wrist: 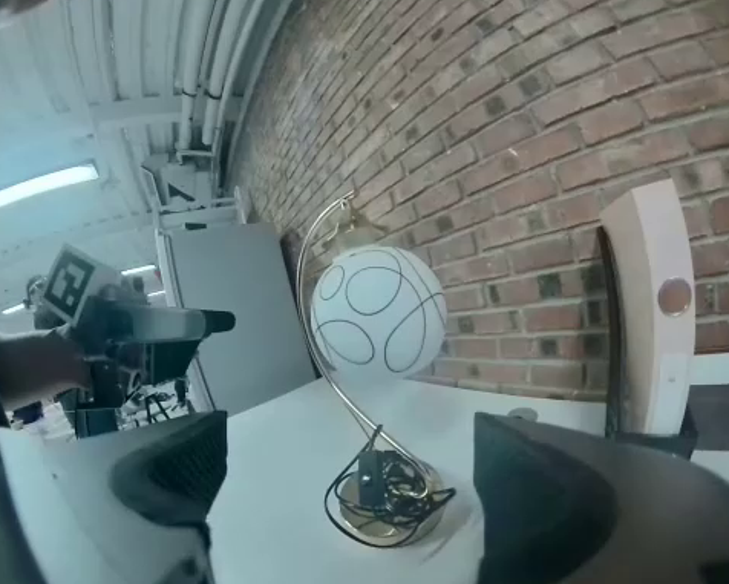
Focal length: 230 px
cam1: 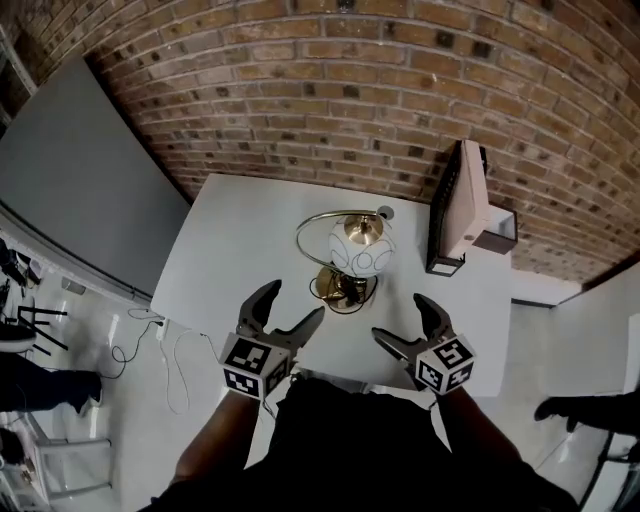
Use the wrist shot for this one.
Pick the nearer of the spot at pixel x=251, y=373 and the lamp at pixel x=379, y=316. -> the lamp at pixel x=379, y=316
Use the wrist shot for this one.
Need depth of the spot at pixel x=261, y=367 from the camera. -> about 91.3 cm
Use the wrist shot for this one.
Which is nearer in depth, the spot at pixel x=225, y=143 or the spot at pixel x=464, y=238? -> the spot at pixel x=464, y=238
